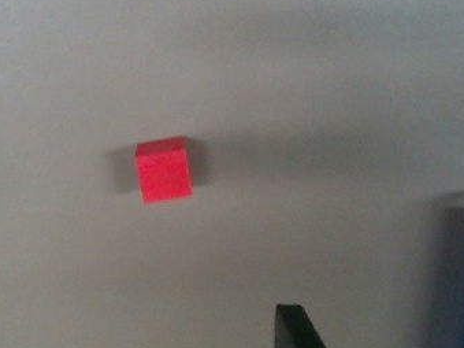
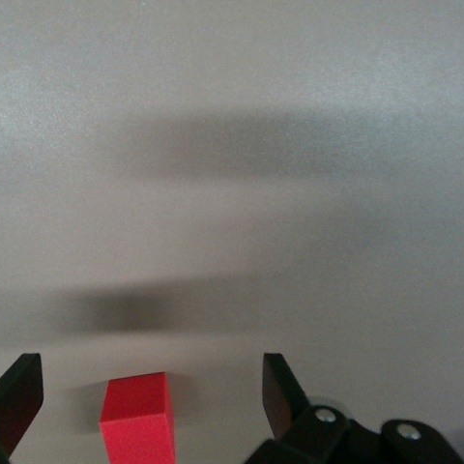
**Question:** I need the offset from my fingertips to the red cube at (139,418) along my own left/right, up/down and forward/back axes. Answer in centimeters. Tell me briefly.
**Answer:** Move 0.9cm left, 3.2cm down and 2.2cm forward.

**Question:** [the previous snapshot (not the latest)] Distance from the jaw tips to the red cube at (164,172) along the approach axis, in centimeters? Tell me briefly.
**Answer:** Looks like 20.2cm.

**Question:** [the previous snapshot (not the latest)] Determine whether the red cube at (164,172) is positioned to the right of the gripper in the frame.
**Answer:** Yes

